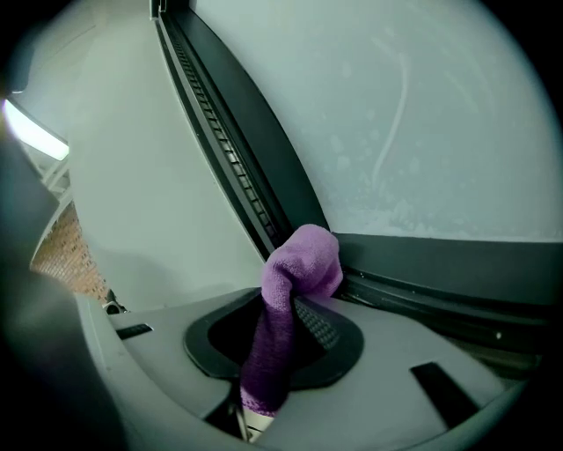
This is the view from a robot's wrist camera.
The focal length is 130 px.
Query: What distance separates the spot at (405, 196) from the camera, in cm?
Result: 7.9 cm
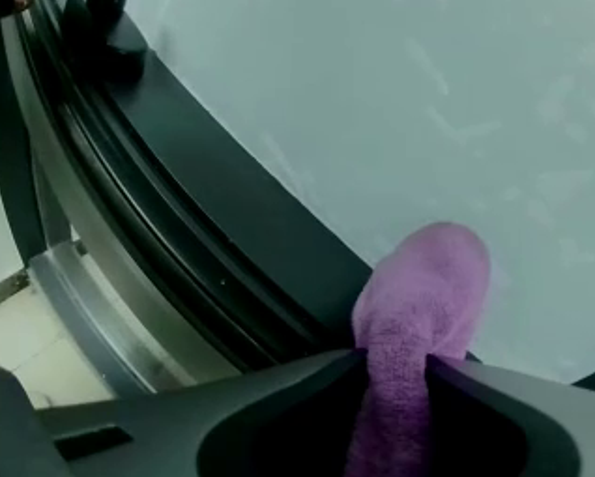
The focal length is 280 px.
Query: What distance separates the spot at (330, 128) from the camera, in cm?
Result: 14.0 cm
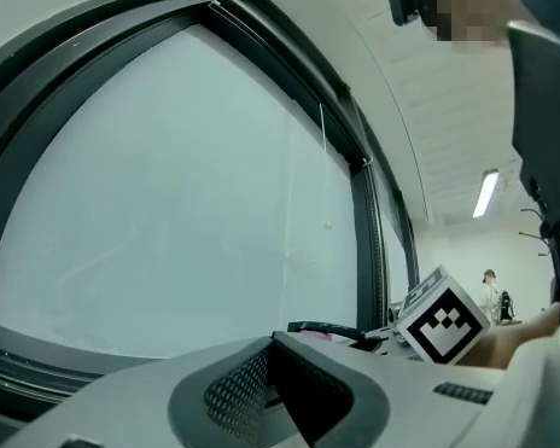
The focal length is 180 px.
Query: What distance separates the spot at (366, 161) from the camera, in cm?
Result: 73.9 cm
